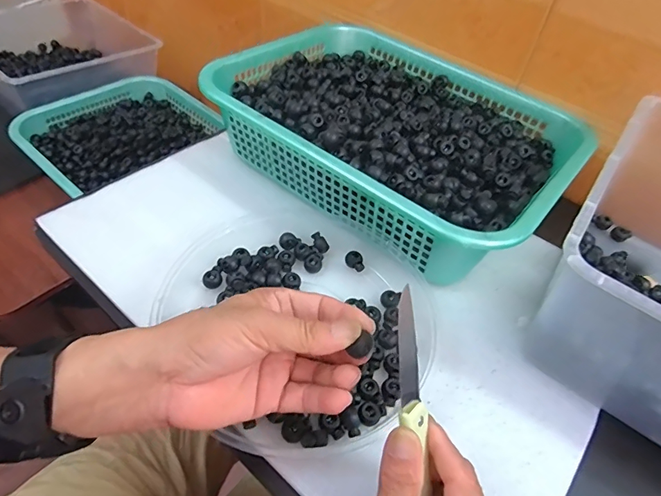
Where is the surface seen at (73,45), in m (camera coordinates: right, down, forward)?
(-0.611, -0.482, 1.068)

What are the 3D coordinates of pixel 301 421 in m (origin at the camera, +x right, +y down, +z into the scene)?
(-0.022, 0.131, 0.339)

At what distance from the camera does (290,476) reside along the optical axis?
12.34 inches

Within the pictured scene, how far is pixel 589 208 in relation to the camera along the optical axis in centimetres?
33.2

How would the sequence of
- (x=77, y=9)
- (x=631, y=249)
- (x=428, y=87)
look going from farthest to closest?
1. (x=77, y=9)
2. (x=428, y=87)
3. (x=631, y=249)

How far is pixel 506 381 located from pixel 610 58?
1.217 ft

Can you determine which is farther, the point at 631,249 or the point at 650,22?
the point at 631,249

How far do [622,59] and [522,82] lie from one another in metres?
0.104

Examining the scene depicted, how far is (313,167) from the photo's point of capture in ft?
1.459

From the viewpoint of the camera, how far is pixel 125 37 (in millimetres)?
1094

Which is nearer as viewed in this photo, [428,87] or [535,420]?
[535,420]

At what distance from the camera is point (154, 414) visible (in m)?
0.258

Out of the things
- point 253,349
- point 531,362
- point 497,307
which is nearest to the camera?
point 253,349

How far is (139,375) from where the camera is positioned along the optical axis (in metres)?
0.252

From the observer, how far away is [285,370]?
300 mm

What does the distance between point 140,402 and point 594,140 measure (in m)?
0.494

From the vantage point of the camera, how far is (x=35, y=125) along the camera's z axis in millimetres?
776

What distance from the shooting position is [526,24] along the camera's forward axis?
1.684 feet

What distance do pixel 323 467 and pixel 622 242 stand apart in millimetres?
425

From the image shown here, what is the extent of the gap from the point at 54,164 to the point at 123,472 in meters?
0.502

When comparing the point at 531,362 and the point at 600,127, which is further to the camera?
the point at 600,127

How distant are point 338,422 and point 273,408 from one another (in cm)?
7.1

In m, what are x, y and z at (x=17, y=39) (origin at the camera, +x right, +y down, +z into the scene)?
(-0.696, -0.463, 0.999)
